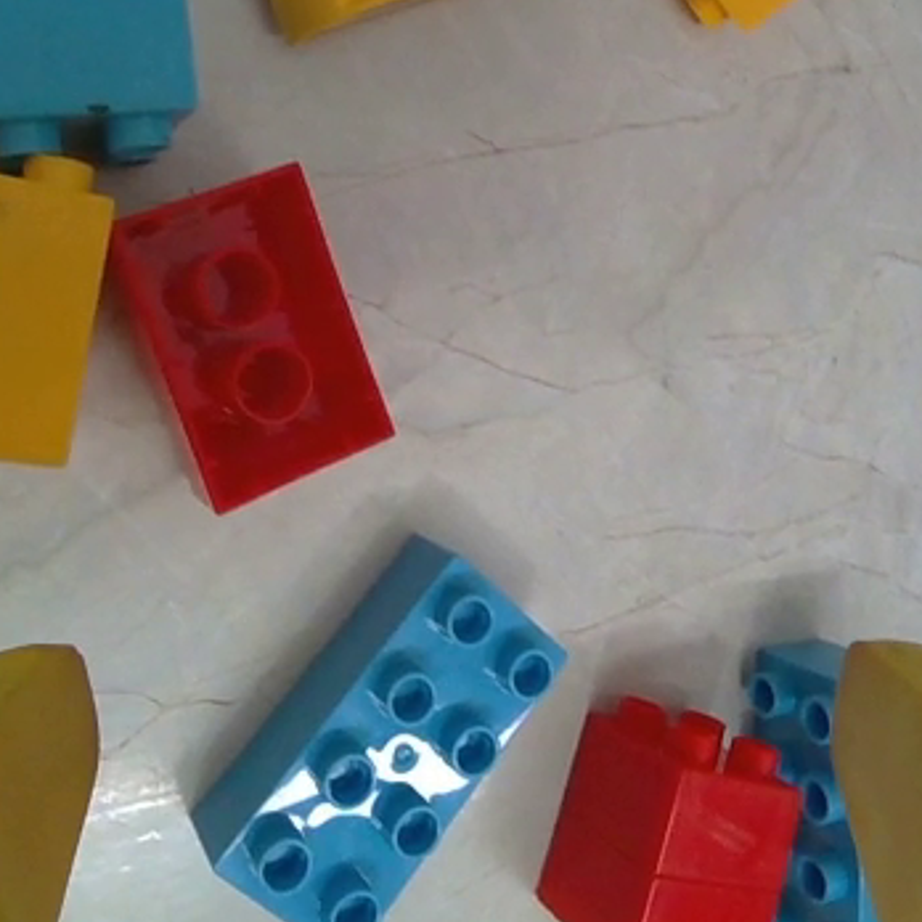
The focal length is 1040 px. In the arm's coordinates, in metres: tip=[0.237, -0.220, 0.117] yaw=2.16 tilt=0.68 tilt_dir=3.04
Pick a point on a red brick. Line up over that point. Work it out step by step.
Red brick: at (674, 835)
Going straight down, the gripper lands at: (199, 537)
Gap right in the picture ≈ 0.077 m
Gap up in the picture ≈ -0.055 m
Picture right, in the arm's axes = (cos(yaw), sin(yaw)) = (cos(2.16), sin(2.16)) = (-0.556, 0.831)
Picture up, in the arm's axes = (-sin(yaw), cos(yaw)) = (-0.831, -0.556)
Move = gap right × picture right + gap up × picture up = 0.077 × (-0.556, 0.831) + (-0.055) × (-0.831, -0.556) = (0.003, 0.095) m
New position = tip + move = (0.237, -0.220) + (0.003, 0.095) = (0.240, -0.125) m
Distance to move = √(0.003² + 0.095²) = 0.095 m
Lined up to begin with (within 0.02 m)? 0.095 ≥ 0.02, so no
